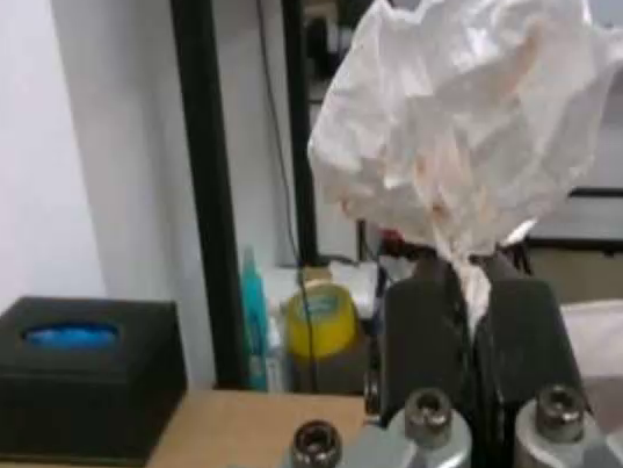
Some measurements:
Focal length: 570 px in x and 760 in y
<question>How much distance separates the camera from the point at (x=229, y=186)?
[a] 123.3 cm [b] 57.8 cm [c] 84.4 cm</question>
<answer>c</answer>
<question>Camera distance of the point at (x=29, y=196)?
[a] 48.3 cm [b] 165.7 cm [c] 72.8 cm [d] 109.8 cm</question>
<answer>c</answer>
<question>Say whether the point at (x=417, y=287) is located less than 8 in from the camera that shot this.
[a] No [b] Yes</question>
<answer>b</answer>
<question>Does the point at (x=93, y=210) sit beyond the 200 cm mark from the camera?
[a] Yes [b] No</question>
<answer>b</answer>
